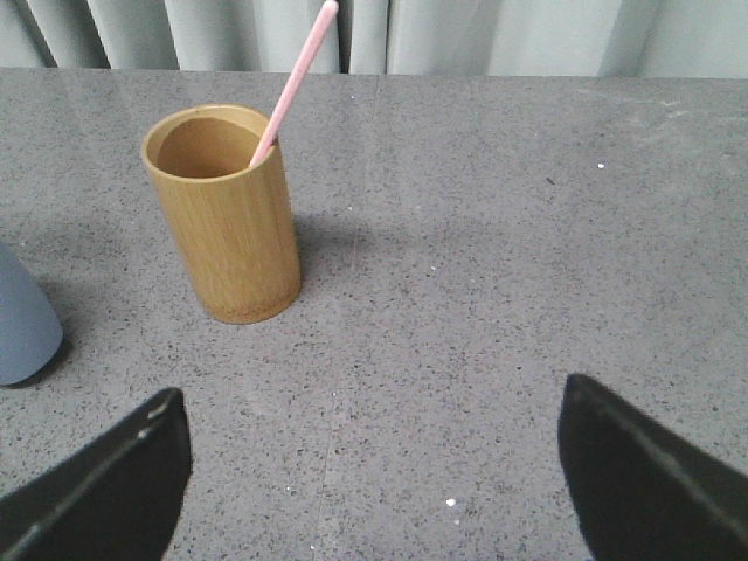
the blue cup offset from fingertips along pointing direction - 23.5 cm.
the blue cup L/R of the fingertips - Left.
